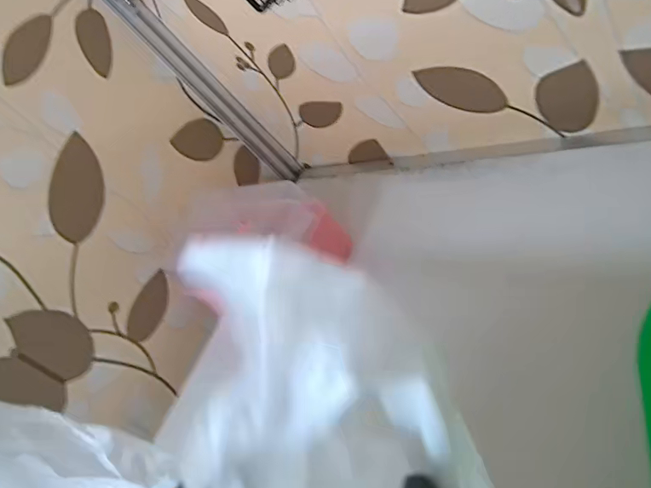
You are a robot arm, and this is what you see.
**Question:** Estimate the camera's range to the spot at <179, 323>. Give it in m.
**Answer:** The spot at <179, 323> sits about 0.950 meters away.

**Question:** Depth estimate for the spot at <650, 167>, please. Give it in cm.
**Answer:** Looks like 54.8 centimeters.

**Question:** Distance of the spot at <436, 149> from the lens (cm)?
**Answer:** Somewhere near 77.0 centimeters.

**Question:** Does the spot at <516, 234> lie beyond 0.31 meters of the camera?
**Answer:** Yes

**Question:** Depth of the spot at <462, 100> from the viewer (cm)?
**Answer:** It's 66.8 centimeters away.

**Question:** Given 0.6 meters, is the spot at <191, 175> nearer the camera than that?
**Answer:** No

